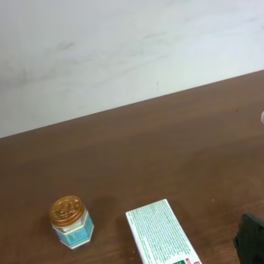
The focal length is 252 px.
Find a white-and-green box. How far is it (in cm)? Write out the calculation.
Position in the image: (167, 242)
Edges: (140, 255), (187, 238)
Size in the image = √((187 − 140)² + (255 − 238)²) = 50 px
True size ≈ 4.8 cm
Distance = focal length × true size ÷ size in the image = 252 × 4.8 ÷ 50 = 24.2 cm
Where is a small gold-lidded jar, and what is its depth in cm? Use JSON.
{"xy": [70, 220], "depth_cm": 27.7}
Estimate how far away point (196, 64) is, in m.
0.590
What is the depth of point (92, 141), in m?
0.509
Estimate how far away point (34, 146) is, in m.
0.554
